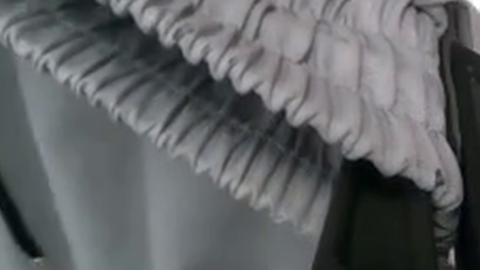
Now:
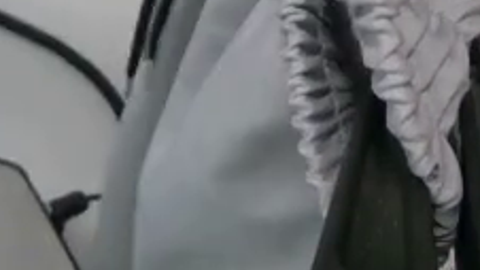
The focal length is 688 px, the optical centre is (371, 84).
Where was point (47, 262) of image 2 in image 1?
out of view
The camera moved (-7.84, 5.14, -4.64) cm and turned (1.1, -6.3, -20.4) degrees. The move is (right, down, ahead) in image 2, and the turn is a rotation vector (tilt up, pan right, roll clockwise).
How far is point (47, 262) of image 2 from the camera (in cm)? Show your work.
Match in image 1: out of view, so can't triangulate
Estimated depth ≈ 68.5 cm
